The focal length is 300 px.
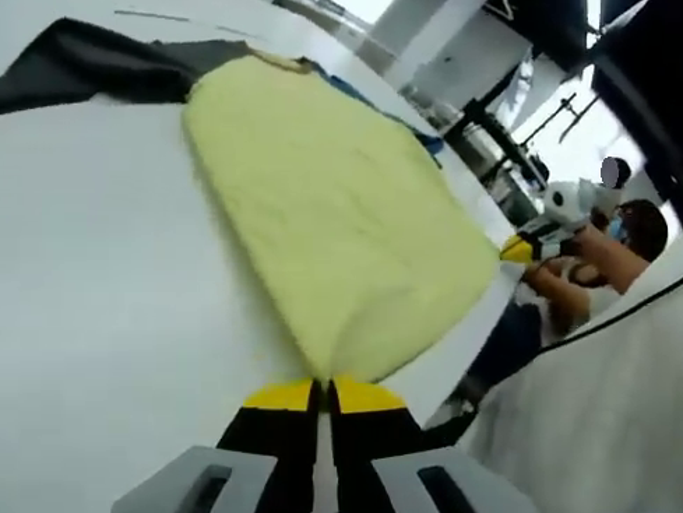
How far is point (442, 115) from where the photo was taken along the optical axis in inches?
87.23

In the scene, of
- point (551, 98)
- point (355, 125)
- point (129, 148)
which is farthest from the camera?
point (551, 98)

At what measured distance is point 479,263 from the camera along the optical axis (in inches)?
12.84

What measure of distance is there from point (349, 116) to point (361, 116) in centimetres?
2.8

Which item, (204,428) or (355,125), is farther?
(355,125)

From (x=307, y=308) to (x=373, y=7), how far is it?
5040 mm

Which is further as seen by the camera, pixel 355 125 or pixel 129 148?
pixel 355 125

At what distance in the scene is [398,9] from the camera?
2991 mm

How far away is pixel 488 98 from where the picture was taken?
2.485 ft

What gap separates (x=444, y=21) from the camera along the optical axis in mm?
2861

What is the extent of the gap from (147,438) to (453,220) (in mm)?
357

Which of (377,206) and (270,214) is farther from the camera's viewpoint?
(377,206)

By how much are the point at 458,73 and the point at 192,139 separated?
4.811 m

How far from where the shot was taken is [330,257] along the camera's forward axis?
0.588ft

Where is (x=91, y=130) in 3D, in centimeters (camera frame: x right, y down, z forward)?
(-15.3, -7.9, 12.2)

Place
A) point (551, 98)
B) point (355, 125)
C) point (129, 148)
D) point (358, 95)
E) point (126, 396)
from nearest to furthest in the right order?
1. point (126, 396)
2. point (129, 148)
3. point (355, 125)
4. point (358, 95)
5. point (551, 98)

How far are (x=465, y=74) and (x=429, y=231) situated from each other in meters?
4.661

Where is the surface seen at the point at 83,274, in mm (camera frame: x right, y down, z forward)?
(-113, 8, 94)

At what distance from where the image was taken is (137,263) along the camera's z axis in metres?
0.112

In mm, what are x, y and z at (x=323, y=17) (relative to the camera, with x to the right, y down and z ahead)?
(-134, -2364, 2237)

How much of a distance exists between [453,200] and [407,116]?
0.993 ft

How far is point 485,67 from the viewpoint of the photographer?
133.63 inches

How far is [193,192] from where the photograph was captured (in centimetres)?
15.1
